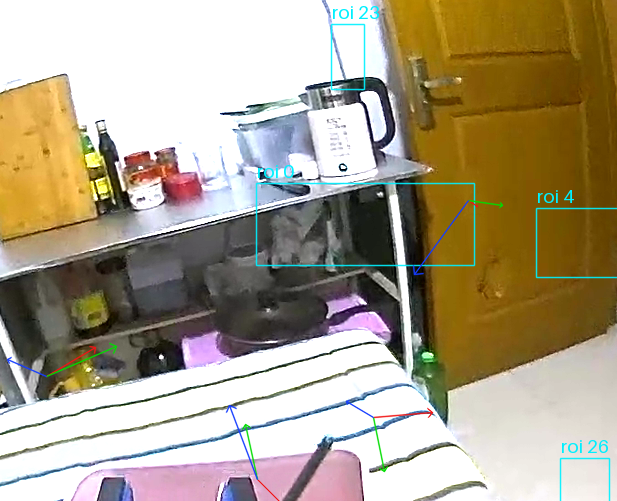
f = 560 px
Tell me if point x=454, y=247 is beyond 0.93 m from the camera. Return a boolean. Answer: true
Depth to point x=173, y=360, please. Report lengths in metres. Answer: 1.61
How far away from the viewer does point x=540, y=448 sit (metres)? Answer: 1.40
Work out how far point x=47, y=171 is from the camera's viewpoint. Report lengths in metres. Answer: 1.47
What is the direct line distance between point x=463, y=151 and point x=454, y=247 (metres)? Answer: 0.27
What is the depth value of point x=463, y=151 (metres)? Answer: 1.50
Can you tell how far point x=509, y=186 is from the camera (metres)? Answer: 1.59
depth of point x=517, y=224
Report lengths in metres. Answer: 1.63
